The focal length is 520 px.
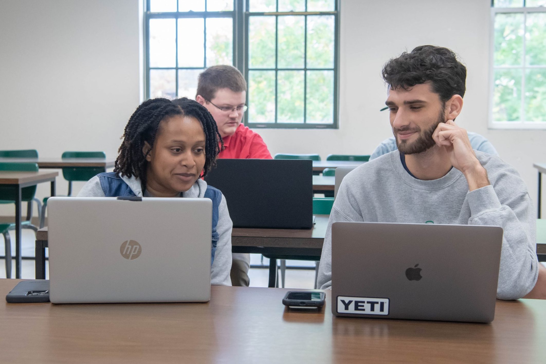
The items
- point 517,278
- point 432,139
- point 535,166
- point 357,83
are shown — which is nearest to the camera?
point 517,278

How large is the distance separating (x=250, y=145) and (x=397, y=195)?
47.6 inches

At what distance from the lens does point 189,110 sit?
145cm

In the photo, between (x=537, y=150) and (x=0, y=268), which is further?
(x=537, y=150)

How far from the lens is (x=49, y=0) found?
217 inches

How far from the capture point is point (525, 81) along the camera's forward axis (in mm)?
5227

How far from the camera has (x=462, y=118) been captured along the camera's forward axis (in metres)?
5.21

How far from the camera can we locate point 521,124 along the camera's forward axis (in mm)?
5266

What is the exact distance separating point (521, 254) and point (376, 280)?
48cm

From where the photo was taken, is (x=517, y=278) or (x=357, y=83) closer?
(x=517, y=278)

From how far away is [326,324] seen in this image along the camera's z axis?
0.92m

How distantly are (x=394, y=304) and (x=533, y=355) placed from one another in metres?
0.22

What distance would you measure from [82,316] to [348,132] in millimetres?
4643

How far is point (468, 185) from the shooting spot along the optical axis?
131 centimetres

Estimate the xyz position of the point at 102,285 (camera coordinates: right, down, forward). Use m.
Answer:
(-0.32, 0.20, 0.98)

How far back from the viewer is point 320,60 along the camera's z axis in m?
5.43

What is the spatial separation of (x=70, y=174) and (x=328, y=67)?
274cm

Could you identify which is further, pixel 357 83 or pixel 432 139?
pixel 357 83

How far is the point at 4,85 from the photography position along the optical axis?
18.5 feet

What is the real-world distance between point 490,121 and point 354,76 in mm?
1441

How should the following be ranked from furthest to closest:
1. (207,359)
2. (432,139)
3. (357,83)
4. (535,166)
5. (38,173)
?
(357,83) > (535,166) > (38,173) > (432,139) > (207,359)

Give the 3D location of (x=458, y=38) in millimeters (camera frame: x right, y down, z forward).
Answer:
(1822, -1413, 5141)

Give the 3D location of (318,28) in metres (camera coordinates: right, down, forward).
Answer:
(0.47, -1.58, 5.40)
